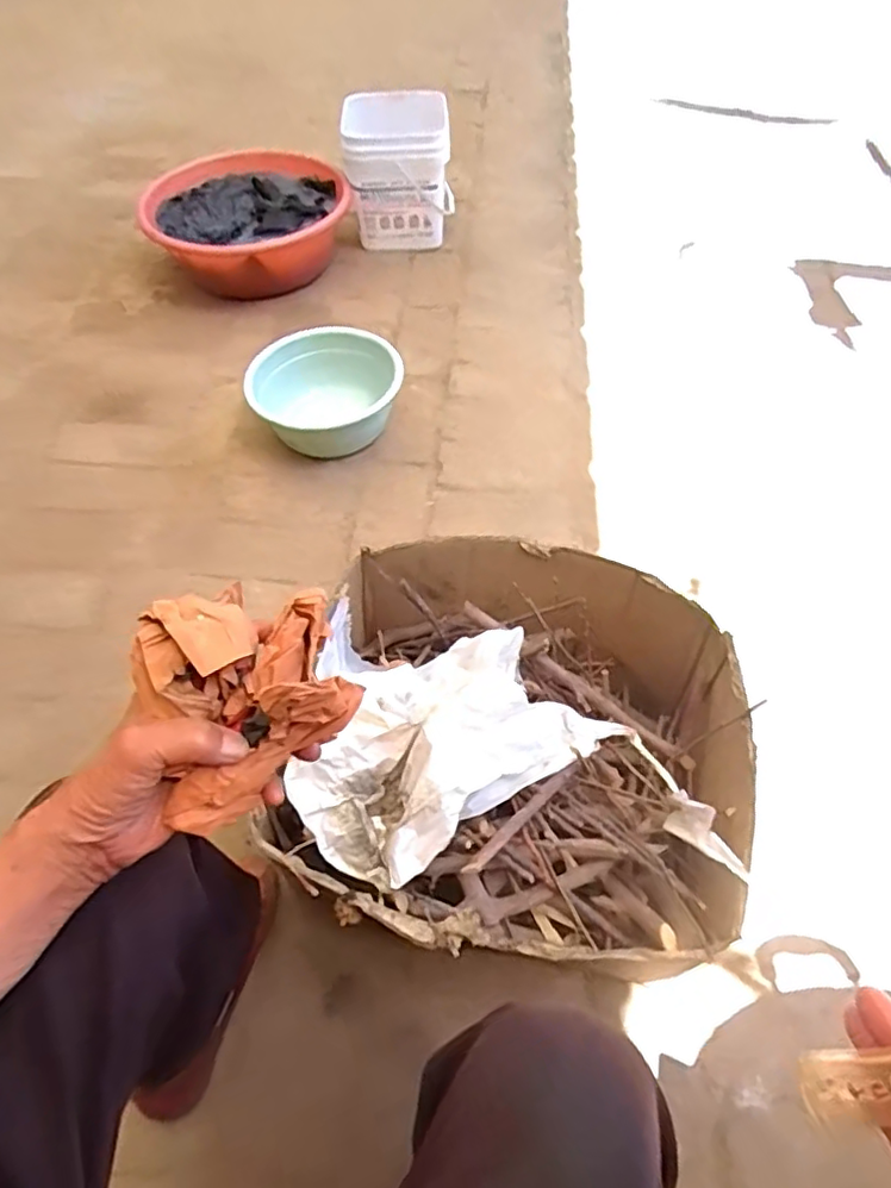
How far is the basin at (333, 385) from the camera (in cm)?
126.2
